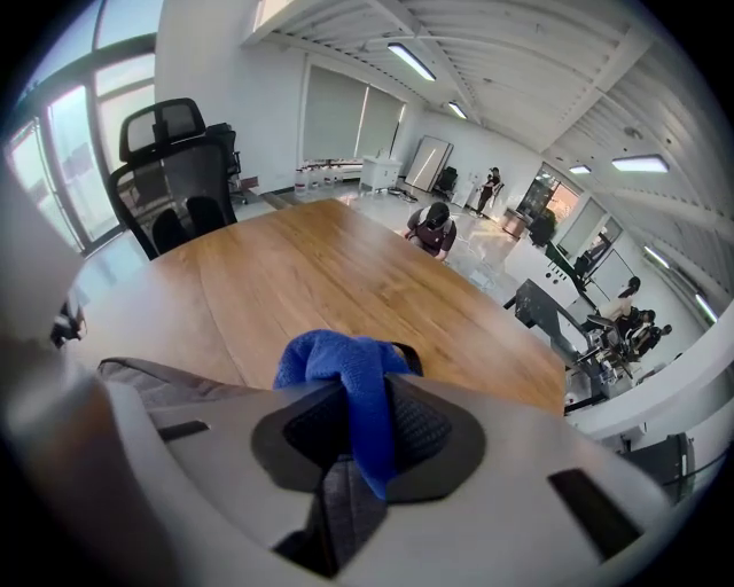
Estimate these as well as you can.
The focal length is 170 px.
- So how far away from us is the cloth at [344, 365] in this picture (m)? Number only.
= 0.090
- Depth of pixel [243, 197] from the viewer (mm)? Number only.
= 2239
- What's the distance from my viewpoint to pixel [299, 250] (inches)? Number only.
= 15.5
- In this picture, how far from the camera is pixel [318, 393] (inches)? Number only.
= 2.9
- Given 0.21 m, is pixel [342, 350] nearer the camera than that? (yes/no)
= Yes
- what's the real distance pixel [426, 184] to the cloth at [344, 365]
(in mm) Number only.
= 6107
